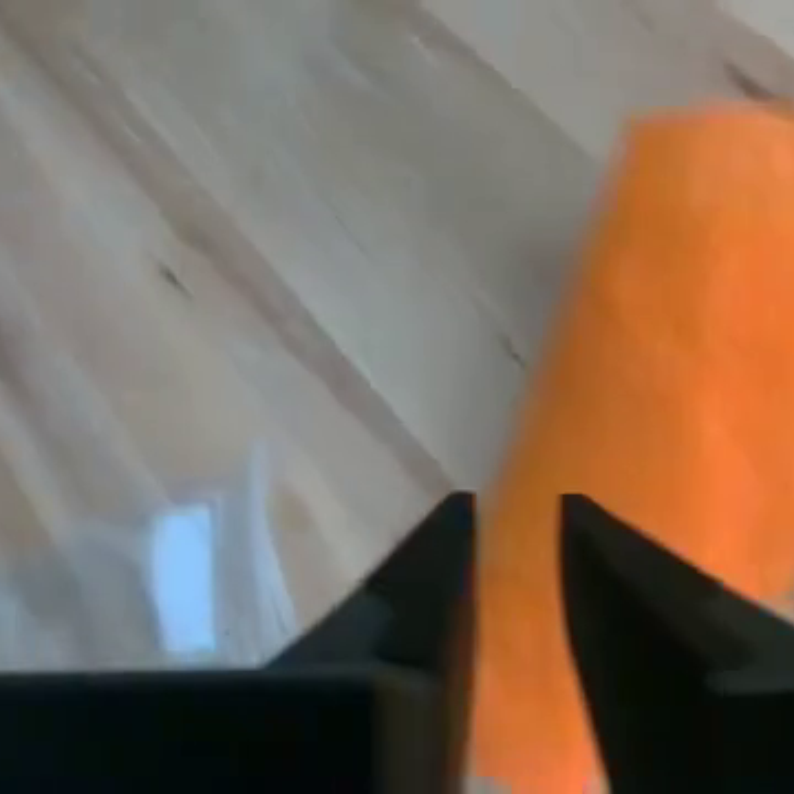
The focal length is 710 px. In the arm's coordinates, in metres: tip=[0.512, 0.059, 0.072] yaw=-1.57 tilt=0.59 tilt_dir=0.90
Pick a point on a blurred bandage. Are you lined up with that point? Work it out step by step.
Blurred bandage: pixel (731, 351)
Spot straight below the gripper: (634, 475)
Gap right in the image ~ 0.025 m
Gap up in the image ~ 0.028 m
Image right, in the arm's axes = (cos(yaw), sin(yaw)) = (cos(-1.57), sin(-1.57)) = (0.001, -1.000)
Image up, in the arm's axes = (-sin(yaw), cos(yaw)) = (1.000, 0.001)
Move = gap right * image right + gap up * image up = 0.025 * (0.001, -1.000) + 0.028 * (1.000, 0.001) = (0.028, -0.025) m
Target = tip + move = (0.512, 0.059) + (0.028, -0.025) = (0.540, 0.034) m
Length of the move = sqrt(0.028**2 + (-0.025)**2) = 0.038 m
Lined up (within 0.02 m)? 0.038 >= 0.02, so no
